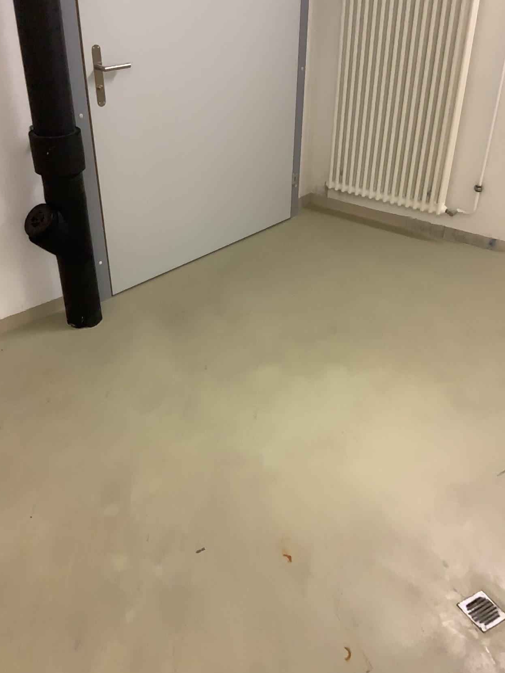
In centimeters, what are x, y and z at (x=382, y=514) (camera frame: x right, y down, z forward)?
(39, 53, 194)

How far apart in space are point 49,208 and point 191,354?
0.80 metres

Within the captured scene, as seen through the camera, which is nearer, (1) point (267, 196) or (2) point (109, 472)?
(2) point (109, 472)

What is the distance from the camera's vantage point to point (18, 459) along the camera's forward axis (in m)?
2.11

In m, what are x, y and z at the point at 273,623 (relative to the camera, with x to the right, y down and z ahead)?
(0.05, 0.72, 1.64)

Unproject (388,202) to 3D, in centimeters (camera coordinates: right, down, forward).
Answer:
(78, -77, 369)

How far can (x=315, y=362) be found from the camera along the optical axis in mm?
2605

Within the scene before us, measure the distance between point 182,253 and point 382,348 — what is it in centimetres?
118

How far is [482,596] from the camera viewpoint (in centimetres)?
172

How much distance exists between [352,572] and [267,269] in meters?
1.84

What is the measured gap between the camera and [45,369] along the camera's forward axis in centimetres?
254

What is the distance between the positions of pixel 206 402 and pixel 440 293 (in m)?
1.36

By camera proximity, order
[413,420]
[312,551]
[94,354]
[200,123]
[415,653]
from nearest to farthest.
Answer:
[415,653] < [312,551] < [413,420] < [94,354] < [200,123]

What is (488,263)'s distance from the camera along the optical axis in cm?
338

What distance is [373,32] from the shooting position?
3.31 m

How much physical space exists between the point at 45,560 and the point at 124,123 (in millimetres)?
1789

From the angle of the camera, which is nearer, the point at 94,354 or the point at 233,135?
the point at 94,354

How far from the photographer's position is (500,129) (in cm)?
321

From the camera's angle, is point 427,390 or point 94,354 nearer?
point 427,390

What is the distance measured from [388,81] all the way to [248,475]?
2.32 metres

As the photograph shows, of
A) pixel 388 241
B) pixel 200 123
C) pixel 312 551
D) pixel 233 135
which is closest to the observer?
pixel 312 551

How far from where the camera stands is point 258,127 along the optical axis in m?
3.41

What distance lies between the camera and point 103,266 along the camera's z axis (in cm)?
292
